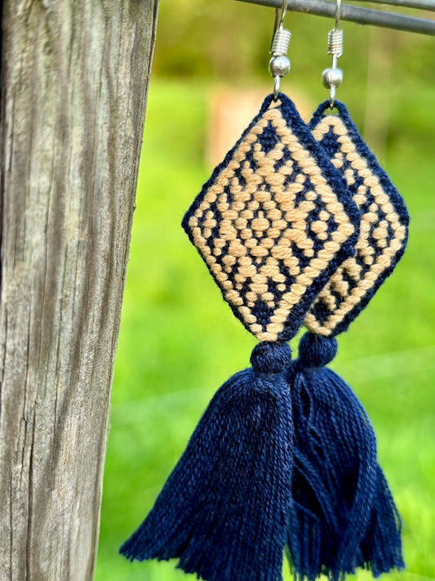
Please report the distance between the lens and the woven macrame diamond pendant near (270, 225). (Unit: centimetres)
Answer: Approx. 16.1 cm
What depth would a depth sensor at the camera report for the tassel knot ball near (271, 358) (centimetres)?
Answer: Approx. 16.4 cm
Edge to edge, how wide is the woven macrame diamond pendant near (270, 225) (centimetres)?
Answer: Approx. 2.8 cm
